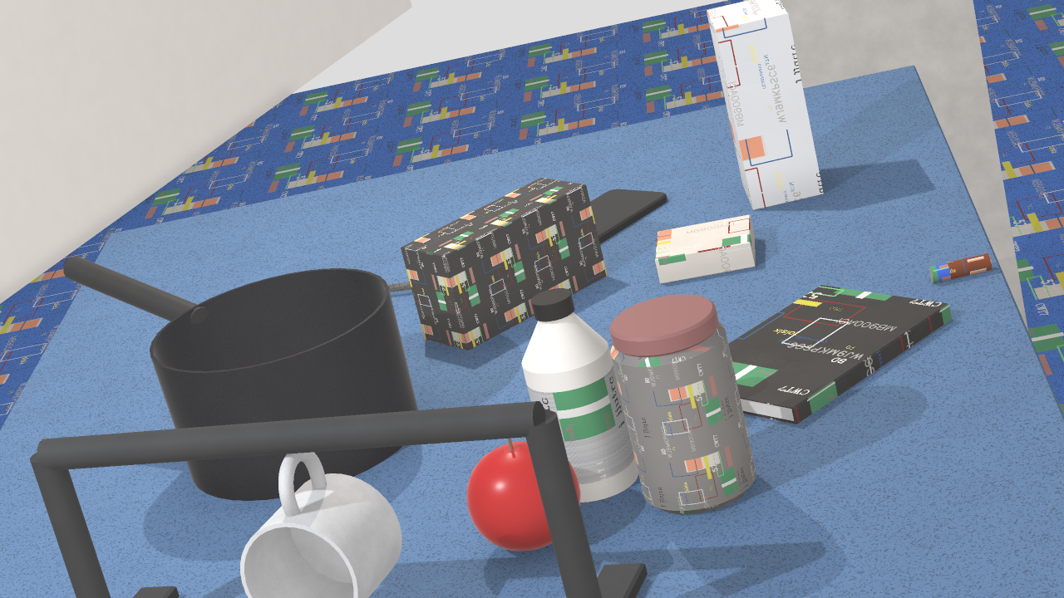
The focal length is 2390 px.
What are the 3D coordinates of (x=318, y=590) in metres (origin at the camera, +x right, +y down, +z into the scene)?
(-0.146, 0.200, 1.643)

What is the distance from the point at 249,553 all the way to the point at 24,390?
0.727 metres

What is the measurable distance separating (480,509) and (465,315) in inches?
16.64

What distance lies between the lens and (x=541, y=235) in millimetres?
2125

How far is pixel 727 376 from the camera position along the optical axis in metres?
1.682

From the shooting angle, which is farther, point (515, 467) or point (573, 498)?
point (515, 467)

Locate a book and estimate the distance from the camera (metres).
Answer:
(825, 348), 1.885 metres

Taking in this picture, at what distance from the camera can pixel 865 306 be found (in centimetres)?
194.6

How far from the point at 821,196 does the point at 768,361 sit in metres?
0.398

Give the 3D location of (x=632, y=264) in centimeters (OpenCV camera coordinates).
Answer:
(9.3, -3.2, 219.4)

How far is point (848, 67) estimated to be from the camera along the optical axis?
324.4 centimetres

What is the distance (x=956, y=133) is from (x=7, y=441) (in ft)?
5.199

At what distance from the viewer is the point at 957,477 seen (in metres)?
1.665

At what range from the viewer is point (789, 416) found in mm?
1807

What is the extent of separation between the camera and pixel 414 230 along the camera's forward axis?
2426 mm

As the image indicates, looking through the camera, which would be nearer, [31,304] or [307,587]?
[307,587]

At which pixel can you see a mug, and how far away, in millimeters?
(332, 518), 1576 millimeters

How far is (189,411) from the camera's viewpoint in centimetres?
189.1

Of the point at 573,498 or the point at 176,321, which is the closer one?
the point at 573,498
